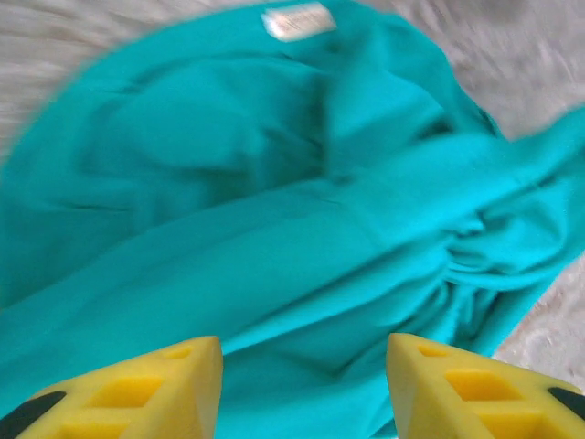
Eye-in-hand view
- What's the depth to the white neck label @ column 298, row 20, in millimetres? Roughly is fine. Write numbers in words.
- Two hundred twenty-two millimetres.
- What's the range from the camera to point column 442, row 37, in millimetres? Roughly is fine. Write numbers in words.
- Two hundred fifty-seven millimetres.
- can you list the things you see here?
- there's a teal garment with a small white label, a greyish surface under it, and two yellow gripper fingers with dark parts.
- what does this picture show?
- a crumpled teal piece of clothing lies on a blurry greyish surface, with two yellow gripper fingers reaching in from the bottom.
